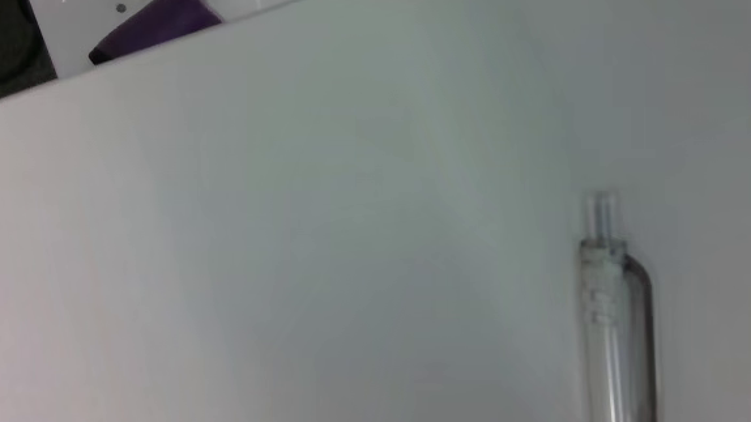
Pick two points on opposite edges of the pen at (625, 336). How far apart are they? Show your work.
Physical size ~ 1.8 cm
Edge pixels: (581, 339), (654, 335)
Apparent size = sqrt((654 - 581)**2 + (339 - 335)**2) = 73 px
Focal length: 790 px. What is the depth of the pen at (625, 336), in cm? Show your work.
Distance from the camera = focal length * physical size / apparent size = 790 * 1.8 / 73 = 19.5 cm
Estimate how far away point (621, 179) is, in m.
0.196
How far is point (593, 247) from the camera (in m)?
0.192
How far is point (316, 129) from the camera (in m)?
0.188
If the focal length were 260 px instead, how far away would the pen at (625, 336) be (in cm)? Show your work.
Distance from the camera = focal length * physical size / apparent size = 260 * 1.8 / 73 = 6.4 cm
